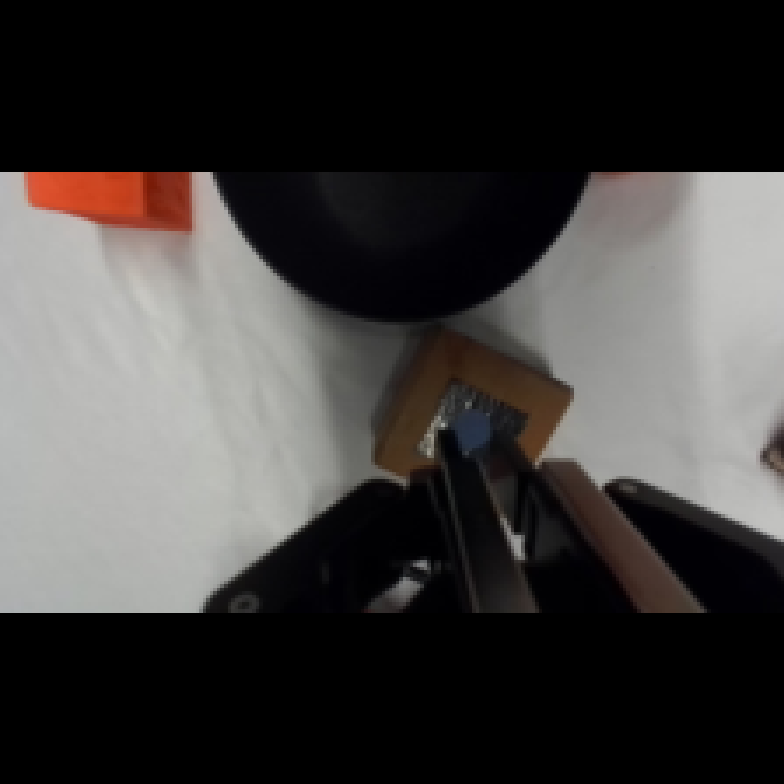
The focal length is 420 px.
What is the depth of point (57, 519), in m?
0.296
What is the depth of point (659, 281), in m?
0.264
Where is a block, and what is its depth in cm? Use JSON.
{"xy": [141, 201], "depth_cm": 20.6}
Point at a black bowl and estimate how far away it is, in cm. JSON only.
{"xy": [376, 246], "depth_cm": 25.5}
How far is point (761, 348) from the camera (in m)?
0.273
